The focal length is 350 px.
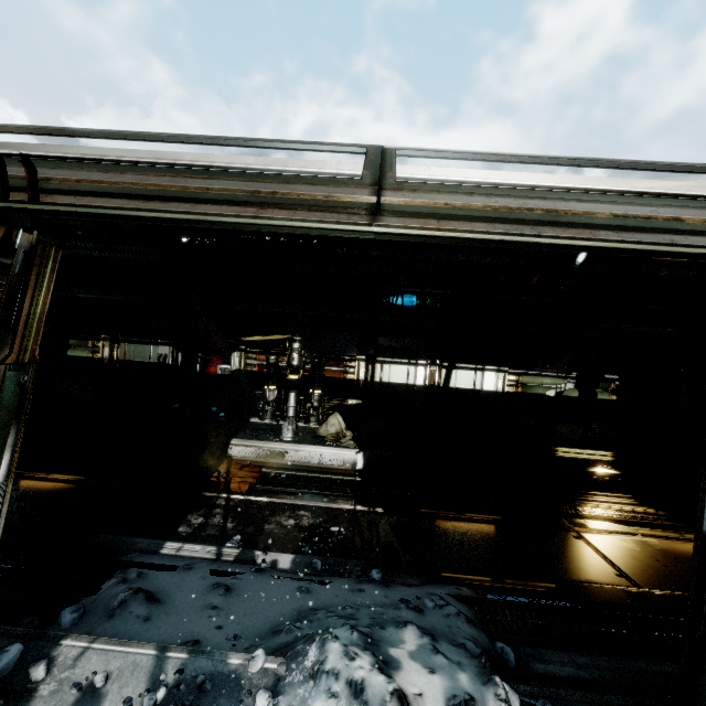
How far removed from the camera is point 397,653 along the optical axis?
2.50m

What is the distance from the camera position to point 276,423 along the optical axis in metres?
9.76

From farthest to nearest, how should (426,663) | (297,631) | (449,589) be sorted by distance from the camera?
(449,589) → (297,631) → (426,663)

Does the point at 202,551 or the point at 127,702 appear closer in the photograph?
the point at 127,702

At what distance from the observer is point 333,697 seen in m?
2.03

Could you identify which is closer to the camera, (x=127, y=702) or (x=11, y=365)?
(x=11, y=365)

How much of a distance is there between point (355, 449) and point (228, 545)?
3765 mm

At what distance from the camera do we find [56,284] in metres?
8.51

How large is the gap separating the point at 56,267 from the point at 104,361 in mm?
9876

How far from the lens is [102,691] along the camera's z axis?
217 centimetres

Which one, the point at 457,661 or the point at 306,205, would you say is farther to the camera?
the point at 457,661

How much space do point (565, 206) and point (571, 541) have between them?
5.60 meters

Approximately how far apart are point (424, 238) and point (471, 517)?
5.64 m

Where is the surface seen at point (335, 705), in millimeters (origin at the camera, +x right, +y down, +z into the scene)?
(-97, 2009, 2012)

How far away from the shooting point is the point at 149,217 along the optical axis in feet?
4.97

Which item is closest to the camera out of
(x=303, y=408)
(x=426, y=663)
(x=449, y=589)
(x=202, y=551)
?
(x=426, y=663)

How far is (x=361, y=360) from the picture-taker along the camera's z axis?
9.66 metres

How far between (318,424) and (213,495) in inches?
111

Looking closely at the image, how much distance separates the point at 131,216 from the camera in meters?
1.52

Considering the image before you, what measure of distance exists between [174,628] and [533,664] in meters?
3.19

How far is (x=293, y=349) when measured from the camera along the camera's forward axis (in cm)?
819

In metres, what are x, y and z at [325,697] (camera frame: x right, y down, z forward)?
(-0.16, 2.00, 2.05)

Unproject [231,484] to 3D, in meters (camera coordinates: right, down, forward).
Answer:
(-2.14, 2.32, 6.21)
